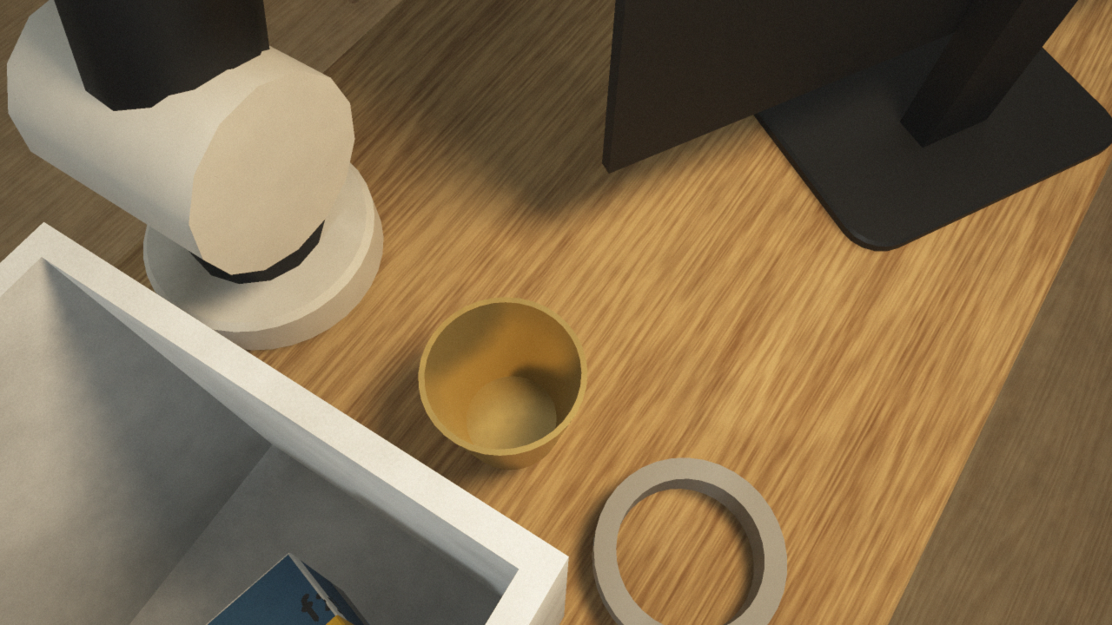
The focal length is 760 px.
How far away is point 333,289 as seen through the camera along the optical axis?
448mm

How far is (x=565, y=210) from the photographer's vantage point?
51.0 cm

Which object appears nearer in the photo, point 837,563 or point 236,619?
point 236,619

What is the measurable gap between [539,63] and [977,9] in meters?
0.285

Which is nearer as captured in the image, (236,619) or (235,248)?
(236,619)

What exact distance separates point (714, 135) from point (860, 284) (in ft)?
0.472

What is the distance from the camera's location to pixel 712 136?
0.536 metres

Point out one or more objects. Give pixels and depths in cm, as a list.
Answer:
- cup [503,380]: 45.4 cm

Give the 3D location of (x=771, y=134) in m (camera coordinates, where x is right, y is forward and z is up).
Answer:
(0.150, 0.531, 0.124)

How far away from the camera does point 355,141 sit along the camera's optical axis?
53.6 centimetres

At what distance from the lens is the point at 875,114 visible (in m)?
0.532

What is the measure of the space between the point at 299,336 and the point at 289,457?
0.072 m

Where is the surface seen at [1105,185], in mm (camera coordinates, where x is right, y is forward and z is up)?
(1172, 1628, 271)

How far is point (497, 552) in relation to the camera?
0.203m

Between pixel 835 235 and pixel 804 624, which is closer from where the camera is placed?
pixel 804 624

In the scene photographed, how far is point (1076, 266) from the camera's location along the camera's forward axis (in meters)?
1.543

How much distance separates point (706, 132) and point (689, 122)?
0.021 meters

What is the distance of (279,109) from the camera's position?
1.133 feet
